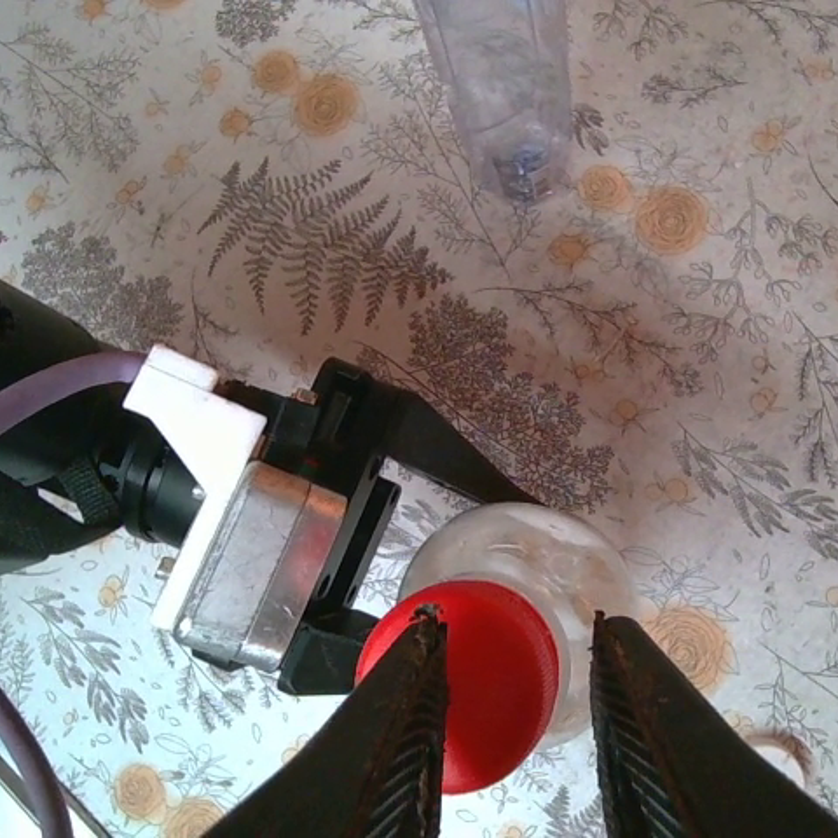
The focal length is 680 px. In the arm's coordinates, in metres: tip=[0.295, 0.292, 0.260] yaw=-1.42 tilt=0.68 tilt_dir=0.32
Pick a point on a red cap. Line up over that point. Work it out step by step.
Red cap: at (473, 704)
Spot straight below the gripper: (520, 651)
Offset right in the image ≈ -0.007 m
Offset up in the image ≈ -0.007 m
Image right, in the arm's axes = (cos(yaw), sin(yaw)) = (cos(-1.42), sin(-1.42)) = (0.150, -0.989)
Image up, in the arm's axes = (-sin(yaw), cos(yaw)) = (0.989, 0.150)
Move = offset right · image right + offset up · image up = -0.007 · (0.150, -0.989) + (-0.007) · (0.989, 0.150) = (-0.008, 0.006) m
Goal = tip + move = (0.295, 0.292) + (-0.008, 0.006) = (0.287, 0.298) m
Length of the move = √((-0.008)² + 0.006²) = 0.010 m
Lined up before the move (within 0.02 m)? 0.010 < 0.02, so yes
